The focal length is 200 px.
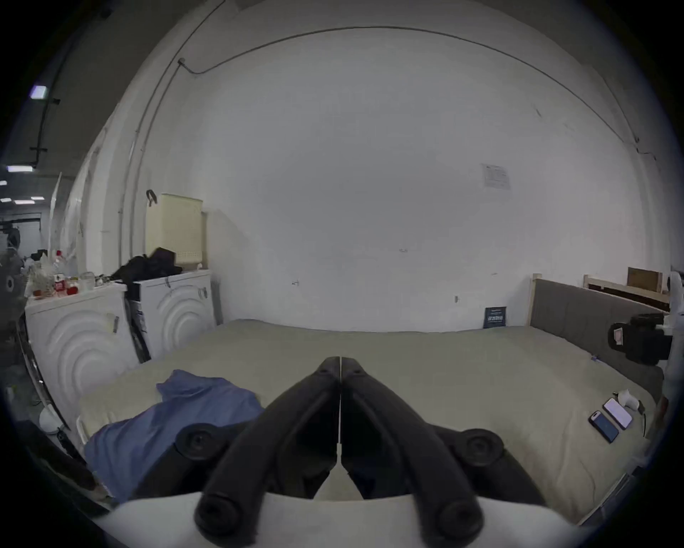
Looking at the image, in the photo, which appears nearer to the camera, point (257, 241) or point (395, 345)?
point (395, 345)

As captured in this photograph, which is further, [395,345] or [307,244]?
[307,244]

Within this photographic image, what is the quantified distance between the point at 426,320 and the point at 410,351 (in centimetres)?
33.8

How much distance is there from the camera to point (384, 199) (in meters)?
1.085

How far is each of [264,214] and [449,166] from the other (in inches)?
46.95

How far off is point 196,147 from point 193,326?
146.2cm

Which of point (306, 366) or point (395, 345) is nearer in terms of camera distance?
point (306, 366)

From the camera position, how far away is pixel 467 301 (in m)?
1.075

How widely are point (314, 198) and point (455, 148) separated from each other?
954mm

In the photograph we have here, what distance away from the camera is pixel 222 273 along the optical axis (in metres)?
1.293

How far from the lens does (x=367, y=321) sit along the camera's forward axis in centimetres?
116.4

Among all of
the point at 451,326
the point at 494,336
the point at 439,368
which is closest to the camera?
the point at 439,368

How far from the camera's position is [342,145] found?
1.072 m

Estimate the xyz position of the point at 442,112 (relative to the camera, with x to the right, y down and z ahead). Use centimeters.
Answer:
(67.3, -109.0, 95.8)

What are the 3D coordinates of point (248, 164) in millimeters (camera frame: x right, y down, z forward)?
(-651, -761, 1166)

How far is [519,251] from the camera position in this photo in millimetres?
987

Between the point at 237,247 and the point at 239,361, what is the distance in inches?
32.48

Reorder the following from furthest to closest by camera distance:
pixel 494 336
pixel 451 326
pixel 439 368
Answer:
pixel 451 326 > pixel 494 336 > pixel 439 368

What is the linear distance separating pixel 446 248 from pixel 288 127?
1274 mm

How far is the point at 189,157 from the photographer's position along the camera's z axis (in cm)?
121.8

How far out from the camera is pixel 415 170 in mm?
1041

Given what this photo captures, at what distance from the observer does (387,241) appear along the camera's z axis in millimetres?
1110

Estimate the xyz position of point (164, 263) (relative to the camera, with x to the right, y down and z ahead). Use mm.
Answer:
(-963, -64, 815)
